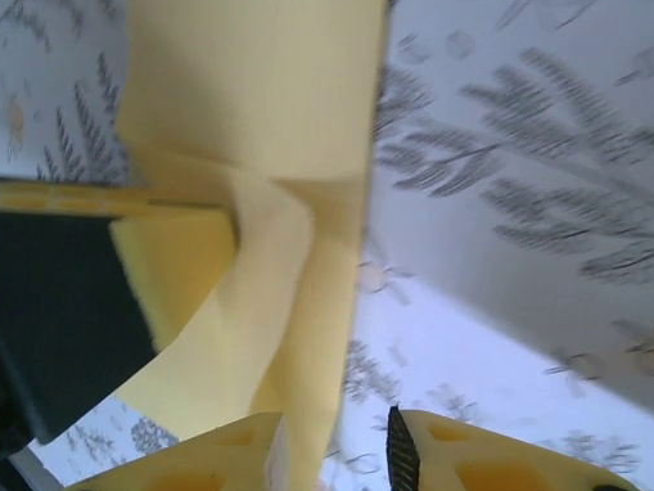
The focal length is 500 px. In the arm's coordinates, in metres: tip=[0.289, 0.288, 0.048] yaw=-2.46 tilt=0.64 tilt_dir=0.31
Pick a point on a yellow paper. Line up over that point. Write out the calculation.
Yellow paper: at (256, 28)
Spot straight below the gripper: (427, 356)
Error right in the image ≈ -0.048 m
Error up in the image ≈ 0.080 m
Image right, in the arm's axes = (cos(yaw), sin(yaw)) = (cos(-2.46), sin(-2.46)) = (-0.777, -0.630)
Image up, in the arm's axes = (-sin(yaw), cos(yaw)) = (0.630, -0.777)
Move = error right * image right + error up * image up = -0.048 * (-0.777, -0.630) + 0.080 * (0.630, -0.777) = (0.088, -0.032) m
Goal = tip + move = (0.289, 0.288) + (0.088, -0.032) = (0.377, 0.256) m
Distance to move = sqrt(0.088^2 + (-0.032)^2) = 0.094 m
Already lined up (within 0.02 m)? 0.094 >= 0.02, so no
